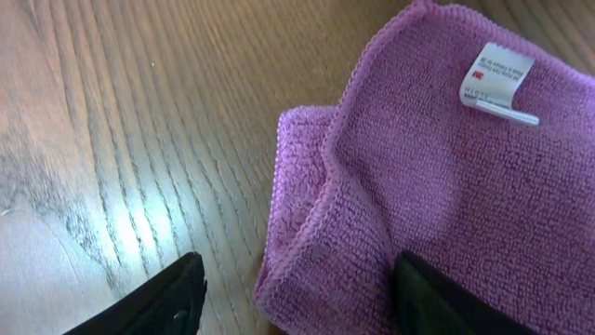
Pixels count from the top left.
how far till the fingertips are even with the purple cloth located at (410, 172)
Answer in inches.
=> 1.1 inches
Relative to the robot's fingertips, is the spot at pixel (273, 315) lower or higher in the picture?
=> lower
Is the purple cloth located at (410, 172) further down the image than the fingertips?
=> no
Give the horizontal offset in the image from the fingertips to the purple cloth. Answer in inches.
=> right: 1.7 inches
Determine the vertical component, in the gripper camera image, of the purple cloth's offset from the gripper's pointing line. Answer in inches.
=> up: 0.9 inches
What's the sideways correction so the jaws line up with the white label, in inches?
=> right: 3.0 inches
